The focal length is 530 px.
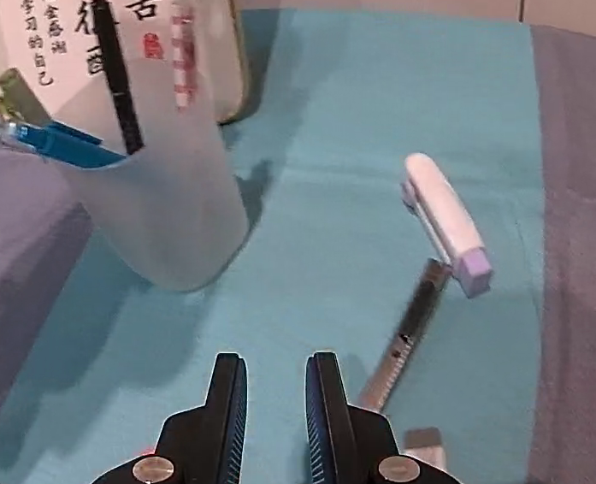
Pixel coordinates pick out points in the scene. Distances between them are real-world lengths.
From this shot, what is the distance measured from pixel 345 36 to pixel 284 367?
0.864 ft

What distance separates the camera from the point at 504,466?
187 millimetres

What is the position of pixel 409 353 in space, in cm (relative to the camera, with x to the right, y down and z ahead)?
(4.8, 4.8, 22.1)

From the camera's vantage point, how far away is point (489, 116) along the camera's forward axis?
304 millimetres

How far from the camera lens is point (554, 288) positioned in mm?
230

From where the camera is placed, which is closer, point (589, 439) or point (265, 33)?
point (589, 439)

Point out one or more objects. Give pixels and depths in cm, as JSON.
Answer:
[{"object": "cup", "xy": [169, 205], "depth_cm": 21.7}]

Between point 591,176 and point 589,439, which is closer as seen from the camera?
point 589,439

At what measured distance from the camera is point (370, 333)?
0.235 metres

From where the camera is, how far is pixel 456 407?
0.207 meters

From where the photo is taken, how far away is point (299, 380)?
22.6cm

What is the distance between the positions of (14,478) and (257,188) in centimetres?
20.5

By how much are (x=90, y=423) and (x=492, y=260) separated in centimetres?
20.9

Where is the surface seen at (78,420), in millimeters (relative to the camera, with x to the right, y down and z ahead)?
(-105, 86, 228)

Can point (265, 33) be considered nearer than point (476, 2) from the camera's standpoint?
Yes

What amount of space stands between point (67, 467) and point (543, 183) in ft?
0.927

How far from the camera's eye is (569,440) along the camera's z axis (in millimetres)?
187

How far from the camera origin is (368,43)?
1.215 feet
